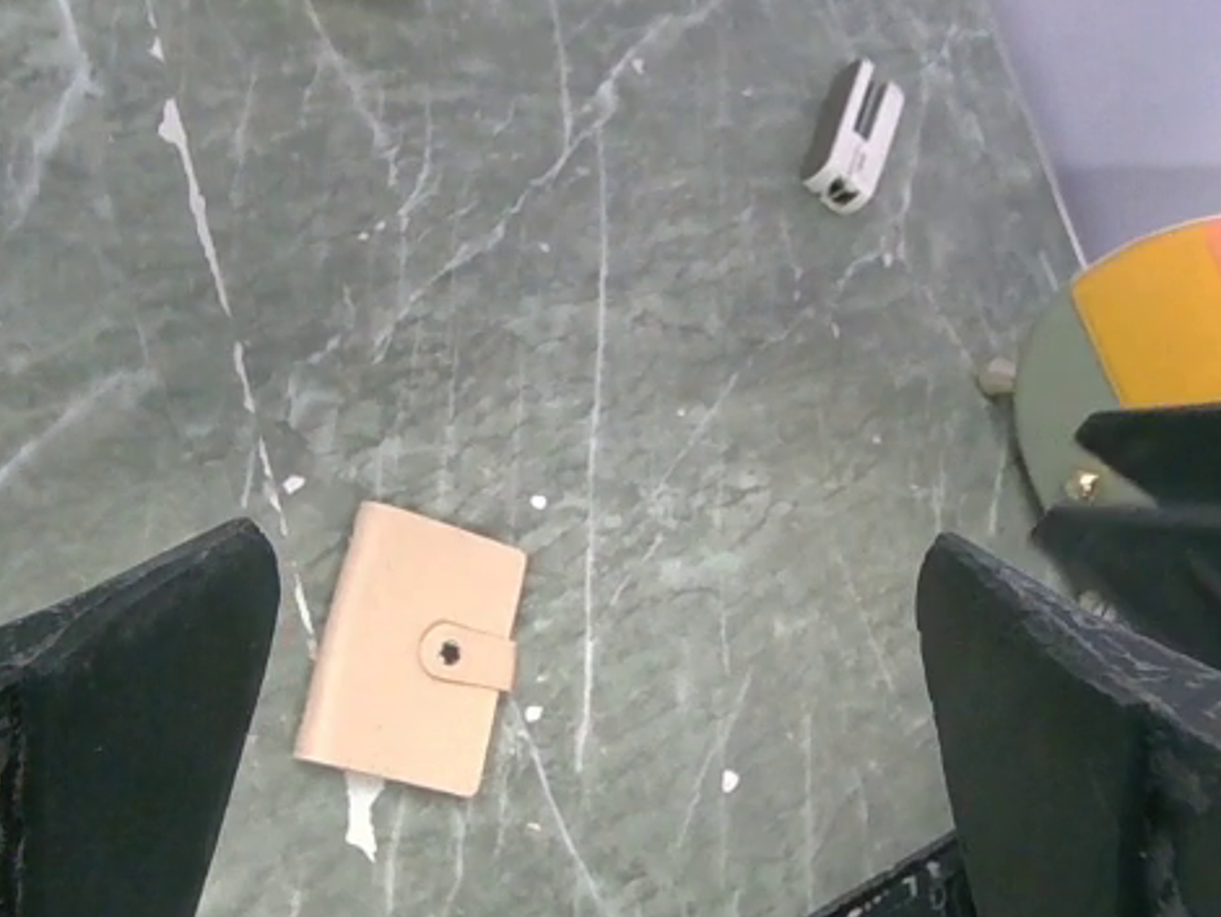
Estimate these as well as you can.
- Jaw opening for the card holder? Tell me briefly.
- The real-world width of the card holder is close to 8.0 centimetres.
